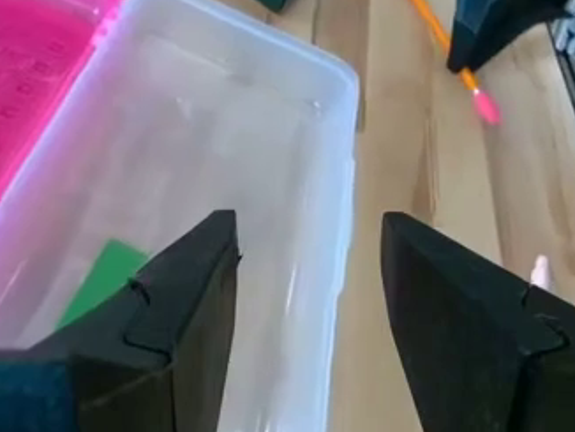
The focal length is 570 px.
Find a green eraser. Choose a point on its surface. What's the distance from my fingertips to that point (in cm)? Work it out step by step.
Where the fingertips would meet: at (320, 241), depth ≈ 11.0 cm
Green eraser: at (119, 261), depth ≈ 23.2 cm
Ahead = object depth − fingertip depth = 23.2 − 11.0 = 12.2 cm
Right of the fingertips ≈ -7.0 cm
Down from the fingertips ≈ 3.0 cm
Straight-line distance = √(ahead² + right² + down²) = √(12.2² + (-7.0)² + 3.0²) = 14.4 cm
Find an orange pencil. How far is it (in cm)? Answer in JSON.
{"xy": [484, 106], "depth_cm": 41.1}
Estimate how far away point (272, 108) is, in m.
0.329
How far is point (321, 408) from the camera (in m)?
0.194
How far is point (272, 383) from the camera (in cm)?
23.1
